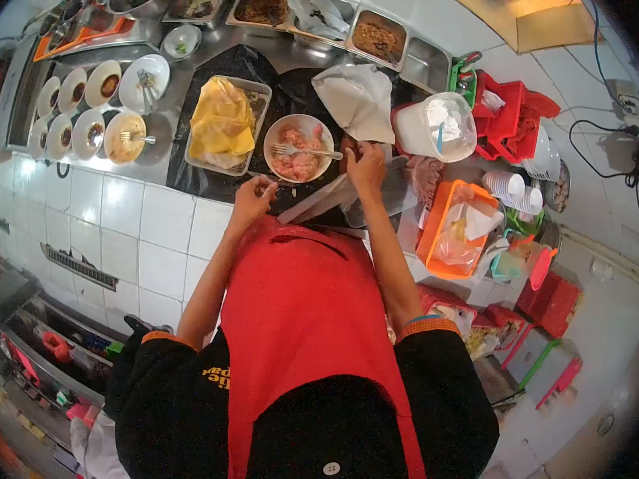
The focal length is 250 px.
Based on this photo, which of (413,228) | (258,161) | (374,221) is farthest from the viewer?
(413,228)

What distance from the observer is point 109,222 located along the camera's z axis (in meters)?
1.295

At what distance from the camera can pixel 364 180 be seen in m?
0.528

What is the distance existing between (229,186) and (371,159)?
36.5 centimetres

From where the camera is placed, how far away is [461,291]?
6.874 feet

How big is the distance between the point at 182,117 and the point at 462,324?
221.9cm

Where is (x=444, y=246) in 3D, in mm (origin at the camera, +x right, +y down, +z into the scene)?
(409, 21, 728)

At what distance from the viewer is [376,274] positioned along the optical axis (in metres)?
0.494

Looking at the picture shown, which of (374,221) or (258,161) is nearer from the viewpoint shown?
(374,221)

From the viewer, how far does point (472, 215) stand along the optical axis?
0.598 m

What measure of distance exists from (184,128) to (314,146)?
1.178 ft

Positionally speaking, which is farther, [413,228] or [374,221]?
[413,228]

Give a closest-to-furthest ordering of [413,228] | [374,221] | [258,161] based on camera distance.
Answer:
1. [374,221]
2. [258,161]
3. [413,228]

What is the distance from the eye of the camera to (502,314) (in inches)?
84.70

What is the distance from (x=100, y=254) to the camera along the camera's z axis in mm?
1332

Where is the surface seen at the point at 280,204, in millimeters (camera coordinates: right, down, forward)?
(-107, -98, 671)

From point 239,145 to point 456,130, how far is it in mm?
557

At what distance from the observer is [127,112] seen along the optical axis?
0.487 metres

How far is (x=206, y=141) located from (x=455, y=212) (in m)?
0.705

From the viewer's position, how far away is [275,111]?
56.5 centimetres

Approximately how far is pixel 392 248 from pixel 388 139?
11.12 inches

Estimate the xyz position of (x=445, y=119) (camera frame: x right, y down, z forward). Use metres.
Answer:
(0.347, -0.324, 0.550)
